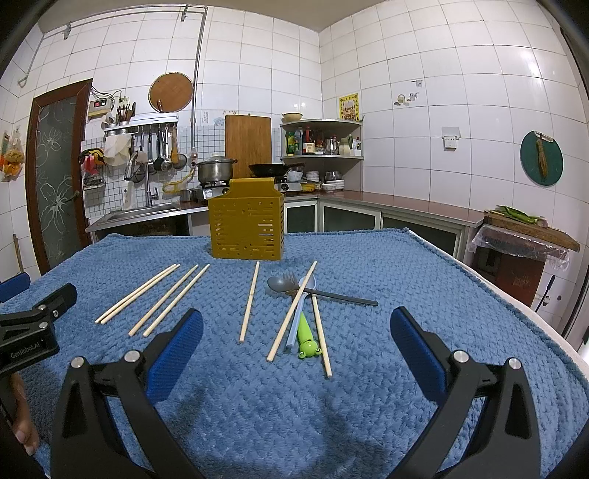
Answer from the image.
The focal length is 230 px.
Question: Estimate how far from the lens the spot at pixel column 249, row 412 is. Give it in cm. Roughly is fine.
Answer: 15 centimetres

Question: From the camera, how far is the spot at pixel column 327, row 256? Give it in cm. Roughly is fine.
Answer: 49 centimetres

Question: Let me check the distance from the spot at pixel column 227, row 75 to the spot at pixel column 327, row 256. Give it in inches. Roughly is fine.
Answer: 75 inches

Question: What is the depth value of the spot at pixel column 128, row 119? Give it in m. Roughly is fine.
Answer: 1.13 metres

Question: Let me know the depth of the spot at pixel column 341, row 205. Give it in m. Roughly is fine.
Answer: 1.44 metres

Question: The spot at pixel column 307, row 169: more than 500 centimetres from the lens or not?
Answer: no

